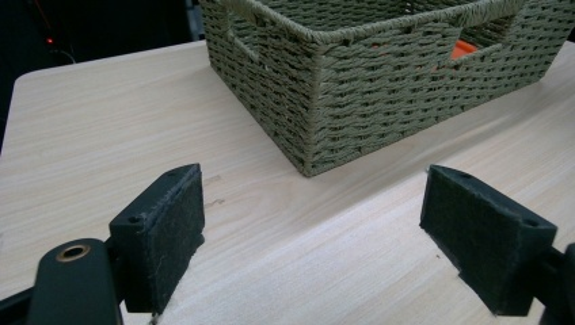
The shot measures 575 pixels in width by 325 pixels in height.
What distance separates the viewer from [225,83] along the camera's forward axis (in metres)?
0.375

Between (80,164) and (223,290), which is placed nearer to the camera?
(223,290)

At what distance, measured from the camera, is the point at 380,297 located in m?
0.186

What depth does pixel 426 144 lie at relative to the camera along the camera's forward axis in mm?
295

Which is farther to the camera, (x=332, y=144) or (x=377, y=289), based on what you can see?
(x=332, y=144)

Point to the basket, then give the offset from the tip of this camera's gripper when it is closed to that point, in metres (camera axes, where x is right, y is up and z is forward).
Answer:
(379, 87), offset (0.064, 0.068, 0.122)

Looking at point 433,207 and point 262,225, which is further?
point 262,225

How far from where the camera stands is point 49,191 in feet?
0.807

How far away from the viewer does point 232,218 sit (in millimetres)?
228

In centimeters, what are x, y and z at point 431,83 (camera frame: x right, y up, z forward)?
(13.3, 7.4, 27.1)

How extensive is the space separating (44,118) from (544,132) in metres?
0.543

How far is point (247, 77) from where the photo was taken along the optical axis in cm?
30.2

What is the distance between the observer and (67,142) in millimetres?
291

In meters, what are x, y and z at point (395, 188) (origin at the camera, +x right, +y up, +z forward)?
(0.092, -0.022, 0.252)

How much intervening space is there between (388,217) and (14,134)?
37.3cm

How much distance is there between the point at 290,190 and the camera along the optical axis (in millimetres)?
250

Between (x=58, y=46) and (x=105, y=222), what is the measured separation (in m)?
1.431

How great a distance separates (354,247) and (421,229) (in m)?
0.055
